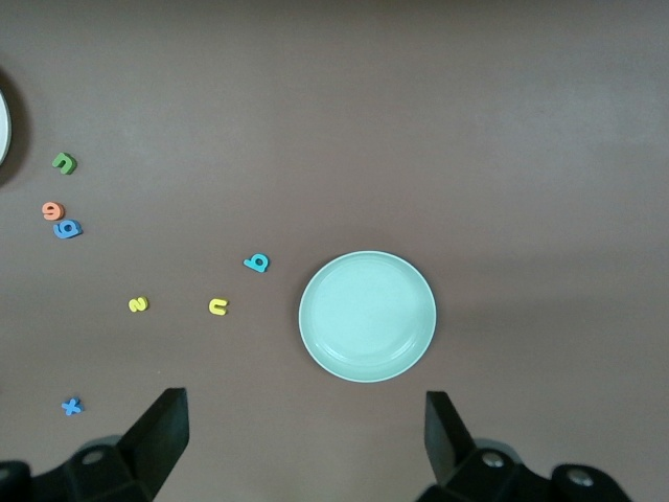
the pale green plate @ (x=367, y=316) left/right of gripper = right
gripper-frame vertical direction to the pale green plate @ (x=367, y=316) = down
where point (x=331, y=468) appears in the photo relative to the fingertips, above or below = below
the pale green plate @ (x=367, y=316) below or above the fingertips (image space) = above
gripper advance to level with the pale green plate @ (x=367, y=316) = 0.43 metres
